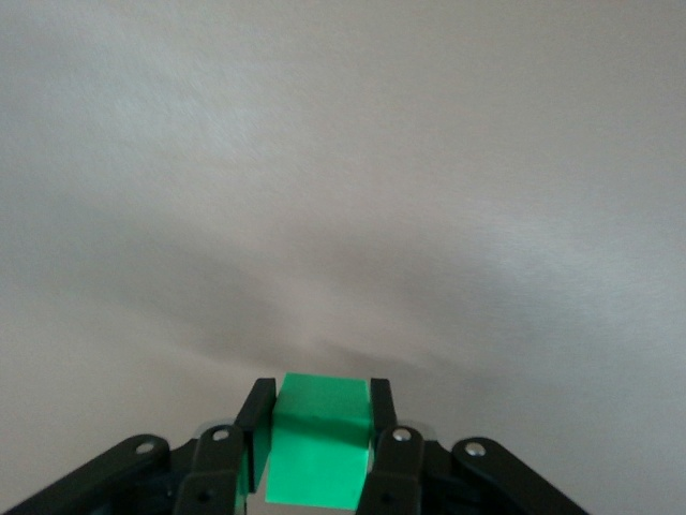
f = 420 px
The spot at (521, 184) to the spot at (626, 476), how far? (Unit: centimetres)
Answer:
19.6 cm
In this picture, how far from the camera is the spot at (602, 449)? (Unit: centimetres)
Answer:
25.3 cm
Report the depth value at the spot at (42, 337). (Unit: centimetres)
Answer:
23.4 cm
